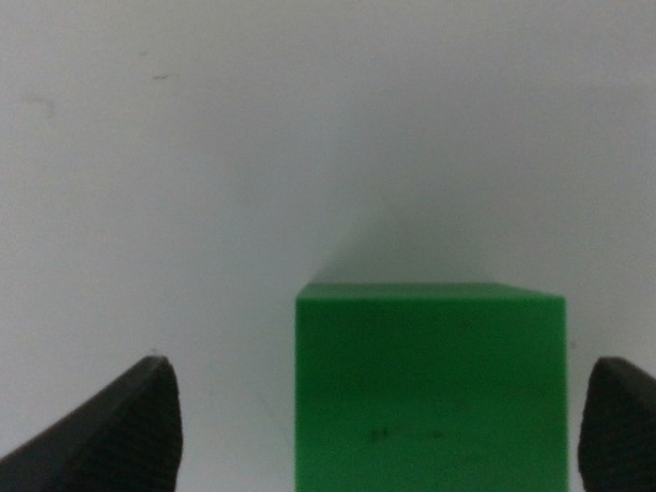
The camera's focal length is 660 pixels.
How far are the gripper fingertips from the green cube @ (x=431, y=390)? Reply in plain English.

The green cube @ (x=431, y=390) lies roughly 1.0cm from the fingertips.

